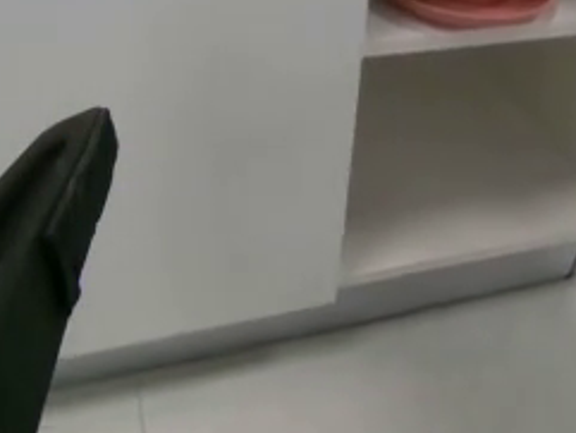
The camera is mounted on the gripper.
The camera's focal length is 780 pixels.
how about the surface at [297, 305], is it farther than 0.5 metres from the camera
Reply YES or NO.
YES.
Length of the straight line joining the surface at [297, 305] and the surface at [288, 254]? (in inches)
3 inches.
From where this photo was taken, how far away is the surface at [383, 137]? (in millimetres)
1019 millimetres.
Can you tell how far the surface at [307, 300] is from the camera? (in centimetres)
84 centimetres.
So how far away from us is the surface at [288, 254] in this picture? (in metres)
0.79 metres.
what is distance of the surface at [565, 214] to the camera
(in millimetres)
945 millimetres.
